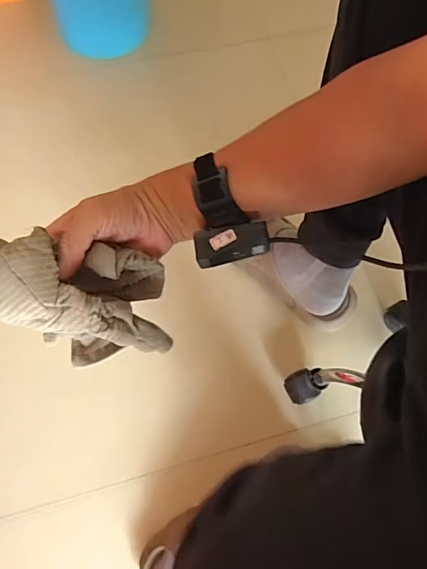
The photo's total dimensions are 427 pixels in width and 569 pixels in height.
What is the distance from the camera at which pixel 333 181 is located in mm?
391

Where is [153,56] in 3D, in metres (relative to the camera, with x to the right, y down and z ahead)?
(-0.135, -0.491, 0.950)

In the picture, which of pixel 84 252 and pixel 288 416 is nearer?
pixel 84 252

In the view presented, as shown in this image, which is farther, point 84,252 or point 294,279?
point 294,279

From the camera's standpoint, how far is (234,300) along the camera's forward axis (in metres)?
0.762

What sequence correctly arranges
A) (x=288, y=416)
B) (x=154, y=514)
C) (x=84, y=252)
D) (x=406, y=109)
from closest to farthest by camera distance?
(x=406, y=109), (x=84, y=252), (x=154, y=514), (x=288, y=416)

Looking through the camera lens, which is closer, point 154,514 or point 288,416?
point 154,514

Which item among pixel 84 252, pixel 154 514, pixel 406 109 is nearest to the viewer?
pixel 406 109

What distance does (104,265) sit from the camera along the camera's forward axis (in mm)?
418

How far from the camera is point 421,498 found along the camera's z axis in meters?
0.273

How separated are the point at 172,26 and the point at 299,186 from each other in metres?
0.723

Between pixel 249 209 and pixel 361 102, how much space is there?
5.17 inches

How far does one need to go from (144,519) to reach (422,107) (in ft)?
2.063

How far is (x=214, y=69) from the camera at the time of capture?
101.2 centimetres

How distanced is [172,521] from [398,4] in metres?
0.716

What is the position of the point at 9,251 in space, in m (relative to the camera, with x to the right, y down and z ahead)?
(-0.184, -0.031, 0.387)

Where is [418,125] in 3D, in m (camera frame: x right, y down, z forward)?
(0.149, -0.119, 0.341)

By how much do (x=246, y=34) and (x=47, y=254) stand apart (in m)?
0.828

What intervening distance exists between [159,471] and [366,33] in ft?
2.114

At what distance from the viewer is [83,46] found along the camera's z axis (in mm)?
1033

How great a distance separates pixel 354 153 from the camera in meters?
0.369

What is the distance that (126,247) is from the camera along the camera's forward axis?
44.7 centimetres

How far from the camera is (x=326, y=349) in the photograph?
0.790 metres
